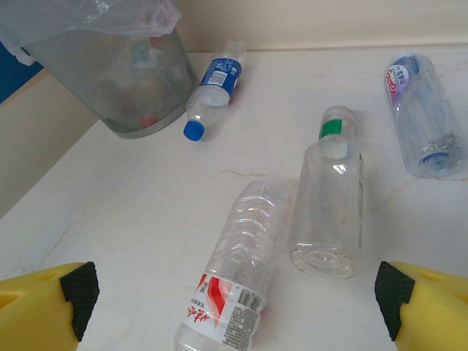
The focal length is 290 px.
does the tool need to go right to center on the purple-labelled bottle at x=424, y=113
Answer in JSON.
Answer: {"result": true}
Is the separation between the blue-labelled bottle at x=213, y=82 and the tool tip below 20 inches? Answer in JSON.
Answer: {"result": true}
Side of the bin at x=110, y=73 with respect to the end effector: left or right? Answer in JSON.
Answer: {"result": "left"}
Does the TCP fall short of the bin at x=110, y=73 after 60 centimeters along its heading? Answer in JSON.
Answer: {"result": false}
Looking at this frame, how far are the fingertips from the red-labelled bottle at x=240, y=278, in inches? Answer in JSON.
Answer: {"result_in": 6.6}
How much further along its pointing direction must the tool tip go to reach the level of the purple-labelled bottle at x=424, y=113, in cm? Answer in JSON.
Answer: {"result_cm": 23.1}
